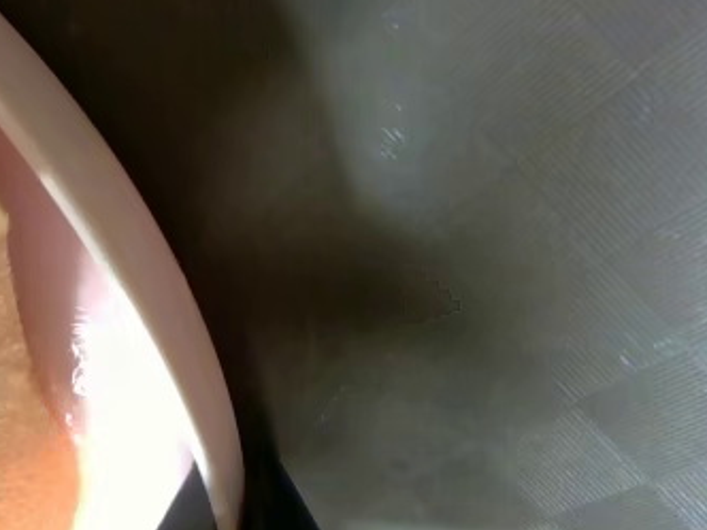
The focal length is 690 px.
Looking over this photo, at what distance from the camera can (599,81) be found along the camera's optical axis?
6.4cm

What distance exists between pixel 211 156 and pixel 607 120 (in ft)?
0.13

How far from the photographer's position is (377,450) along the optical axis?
91 mm

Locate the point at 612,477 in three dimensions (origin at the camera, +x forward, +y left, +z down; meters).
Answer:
(0.084, -0.028, 0.024)

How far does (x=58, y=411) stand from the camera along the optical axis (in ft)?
0.34

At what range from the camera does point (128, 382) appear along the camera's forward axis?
0.313 ft

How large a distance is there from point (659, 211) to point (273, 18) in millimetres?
40

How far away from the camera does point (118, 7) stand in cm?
7.0

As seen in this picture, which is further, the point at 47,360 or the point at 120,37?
the point at 47,360

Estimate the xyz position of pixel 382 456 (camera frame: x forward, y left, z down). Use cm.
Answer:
(9.1, -0.3, 2.4)

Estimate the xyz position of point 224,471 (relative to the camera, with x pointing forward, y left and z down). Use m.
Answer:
(0.082, 0.016, 0.025)

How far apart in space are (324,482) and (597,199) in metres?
0.05

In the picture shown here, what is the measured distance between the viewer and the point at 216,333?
89 millimetres

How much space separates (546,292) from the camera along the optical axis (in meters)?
0.07

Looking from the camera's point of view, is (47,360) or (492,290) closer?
(492,290)

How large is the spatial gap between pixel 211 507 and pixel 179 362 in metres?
0.02

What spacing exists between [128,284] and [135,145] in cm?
1.6

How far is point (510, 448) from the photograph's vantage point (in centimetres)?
8.6

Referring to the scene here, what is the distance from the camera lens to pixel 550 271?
73 millimetres
